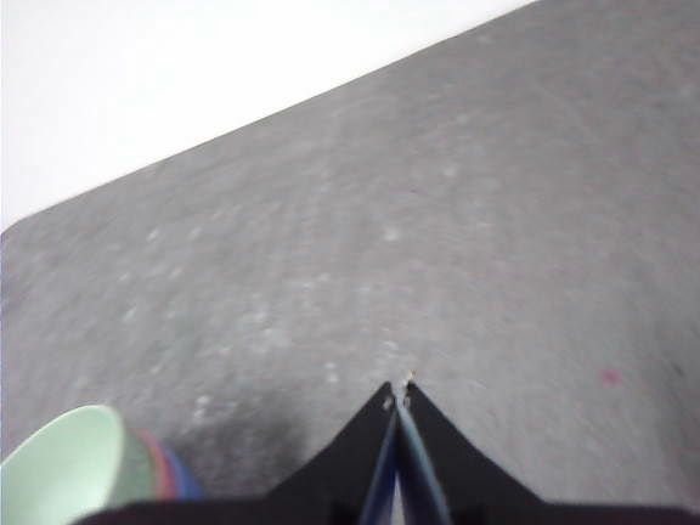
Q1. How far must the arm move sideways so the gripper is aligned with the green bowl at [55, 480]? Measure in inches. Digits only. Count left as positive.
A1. 8.6

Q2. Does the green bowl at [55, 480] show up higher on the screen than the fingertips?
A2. no

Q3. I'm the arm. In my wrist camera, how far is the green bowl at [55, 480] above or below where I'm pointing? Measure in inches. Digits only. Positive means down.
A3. 6.6

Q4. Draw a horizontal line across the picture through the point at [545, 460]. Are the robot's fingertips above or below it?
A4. above

